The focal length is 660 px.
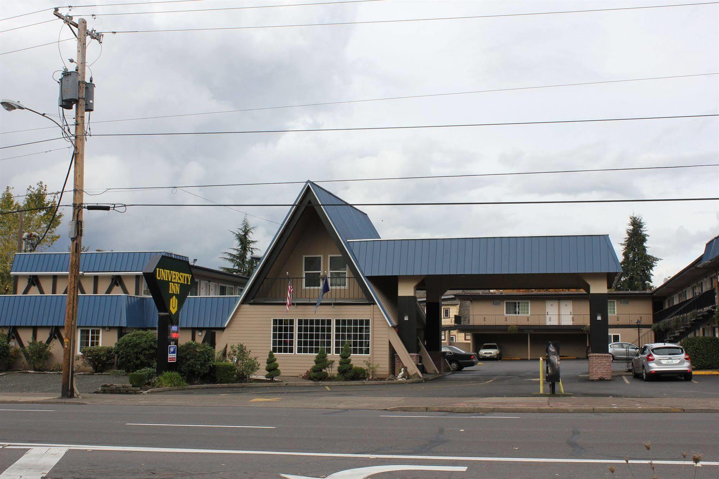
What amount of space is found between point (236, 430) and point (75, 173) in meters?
13.0

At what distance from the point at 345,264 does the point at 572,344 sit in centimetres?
3329

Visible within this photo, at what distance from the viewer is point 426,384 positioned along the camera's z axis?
25250mm

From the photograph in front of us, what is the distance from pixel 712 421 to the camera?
1312 centimetres

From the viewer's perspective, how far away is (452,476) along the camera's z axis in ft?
27.0

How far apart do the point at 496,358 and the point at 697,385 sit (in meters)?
31.7

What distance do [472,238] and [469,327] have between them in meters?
30.0

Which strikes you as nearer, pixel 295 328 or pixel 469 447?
pixel 469 447

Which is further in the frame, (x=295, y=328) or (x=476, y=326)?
(x=476, y=326)

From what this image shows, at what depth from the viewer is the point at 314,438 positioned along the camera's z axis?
11.3 m

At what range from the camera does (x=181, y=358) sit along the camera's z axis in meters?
24.5

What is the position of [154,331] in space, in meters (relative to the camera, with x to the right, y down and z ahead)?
(-10.42, 4.64, 33.50)

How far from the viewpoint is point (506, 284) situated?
31797 millimetres

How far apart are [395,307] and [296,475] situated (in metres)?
23.0

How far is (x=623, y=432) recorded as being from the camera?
37.9 feet

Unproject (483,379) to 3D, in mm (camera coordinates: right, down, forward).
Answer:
(5481, 6172, 29172)

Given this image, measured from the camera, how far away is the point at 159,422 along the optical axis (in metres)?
13.8

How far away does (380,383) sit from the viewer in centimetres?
2581

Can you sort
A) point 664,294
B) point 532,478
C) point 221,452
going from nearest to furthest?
point 532,478
point 221,452
point 664,294

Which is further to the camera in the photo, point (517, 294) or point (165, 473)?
point (517, 294)

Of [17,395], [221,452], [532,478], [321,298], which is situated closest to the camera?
[532,478]

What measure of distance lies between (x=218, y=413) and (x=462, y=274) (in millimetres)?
14546

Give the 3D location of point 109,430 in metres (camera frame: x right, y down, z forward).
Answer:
(-4.77, 3.64, 12.59)
